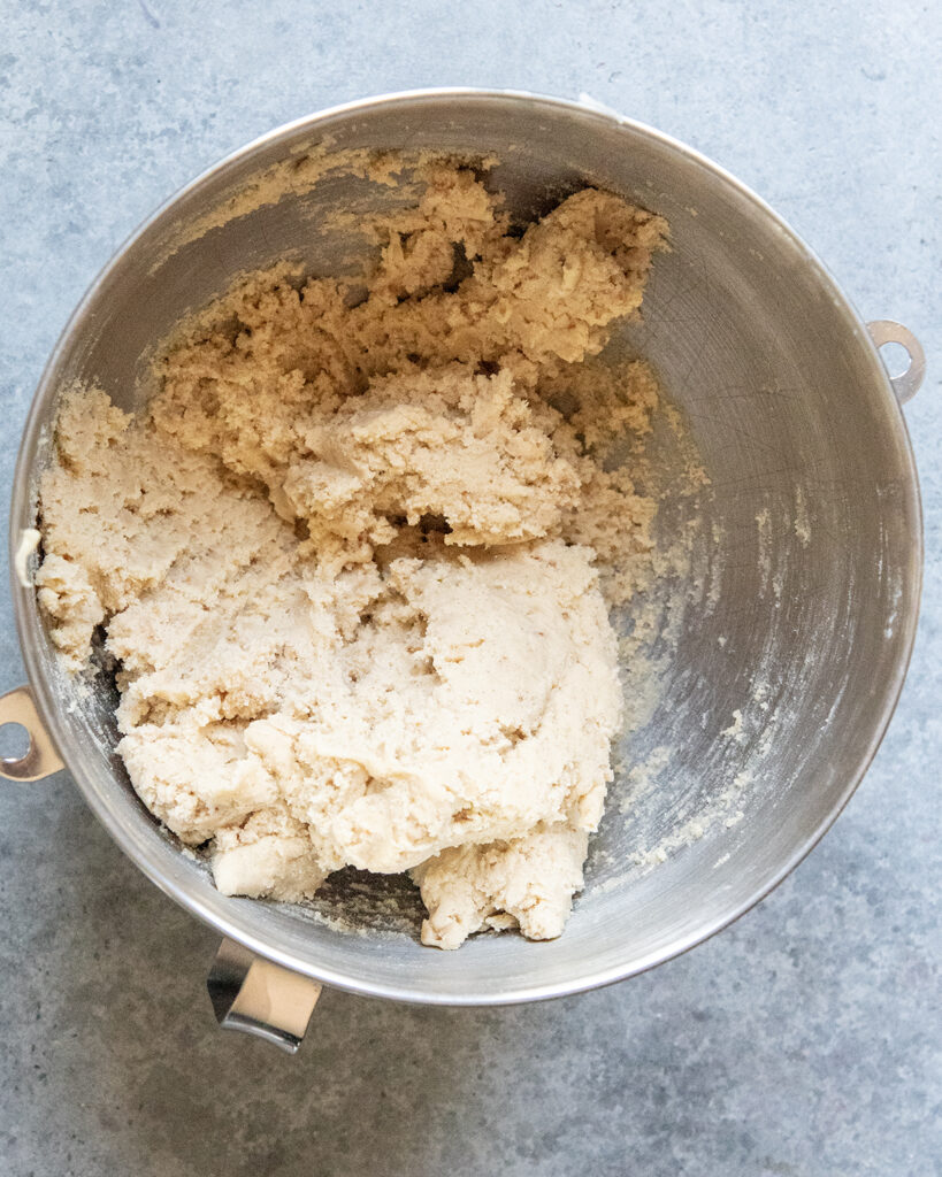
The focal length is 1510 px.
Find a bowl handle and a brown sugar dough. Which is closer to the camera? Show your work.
Bowl handle: at (260, 995), depth ≈ 37.5 cm
Brown sugar dough: at (373, 562), depth ≈ 42.5 cm
Compare the depths: 37.5 < 42.5
Answer: bowl handle
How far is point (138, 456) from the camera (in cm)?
40.2
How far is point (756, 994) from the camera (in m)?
0.455
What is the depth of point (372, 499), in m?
0.414
